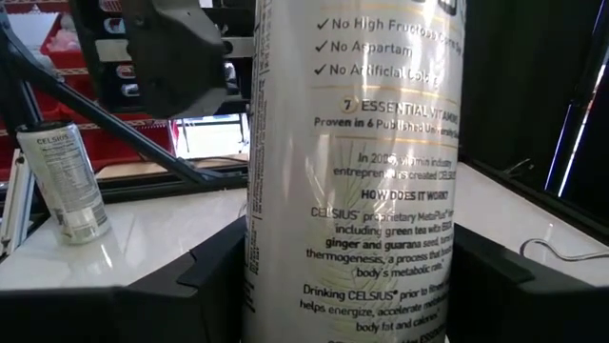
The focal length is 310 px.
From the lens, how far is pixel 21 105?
42.5cm

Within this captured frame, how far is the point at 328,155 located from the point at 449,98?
32mm

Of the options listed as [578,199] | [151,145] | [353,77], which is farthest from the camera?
[578,199]

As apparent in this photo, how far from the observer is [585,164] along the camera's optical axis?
2.747ft

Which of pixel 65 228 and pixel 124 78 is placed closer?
pixel 124 78

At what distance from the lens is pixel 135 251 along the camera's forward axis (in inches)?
15.39

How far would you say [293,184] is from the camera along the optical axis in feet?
0.22

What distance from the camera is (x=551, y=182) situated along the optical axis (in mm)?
918

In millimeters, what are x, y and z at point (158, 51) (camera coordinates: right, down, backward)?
(-64, -50, -129)

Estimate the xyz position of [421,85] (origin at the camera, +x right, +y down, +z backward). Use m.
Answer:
(0.024, -0.018, -0.066)

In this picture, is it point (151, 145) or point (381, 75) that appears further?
point (151, 145)

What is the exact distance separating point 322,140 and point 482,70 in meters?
0.90

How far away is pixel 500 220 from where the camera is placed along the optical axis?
0.43 metres

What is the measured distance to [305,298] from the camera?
0.213ft

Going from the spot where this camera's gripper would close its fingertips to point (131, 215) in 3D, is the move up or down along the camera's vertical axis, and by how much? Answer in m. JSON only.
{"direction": "down", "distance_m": 0.049}

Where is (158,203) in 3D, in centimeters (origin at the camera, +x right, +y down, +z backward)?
(-24.9, 5.2, -50.4)

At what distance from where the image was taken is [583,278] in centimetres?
32.6

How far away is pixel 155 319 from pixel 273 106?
0.153ft

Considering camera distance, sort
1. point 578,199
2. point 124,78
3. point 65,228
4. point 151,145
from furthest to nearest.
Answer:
point 578,199
point 151,145
point 65,228
point 124,78

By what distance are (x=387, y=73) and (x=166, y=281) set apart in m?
0.06

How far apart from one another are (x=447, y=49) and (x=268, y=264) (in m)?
0.06

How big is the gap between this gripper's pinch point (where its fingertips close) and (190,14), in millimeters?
105

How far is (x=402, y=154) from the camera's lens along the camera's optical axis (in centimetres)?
6.5

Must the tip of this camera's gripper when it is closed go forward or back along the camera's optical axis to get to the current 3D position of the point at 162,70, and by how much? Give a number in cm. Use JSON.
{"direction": "forward", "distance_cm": 2.3}

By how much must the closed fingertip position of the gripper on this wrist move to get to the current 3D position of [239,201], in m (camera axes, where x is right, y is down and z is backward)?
(-0.125, 0.029, -0.392)

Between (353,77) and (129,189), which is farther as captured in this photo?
(129,189)

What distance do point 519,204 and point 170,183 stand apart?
0.56m
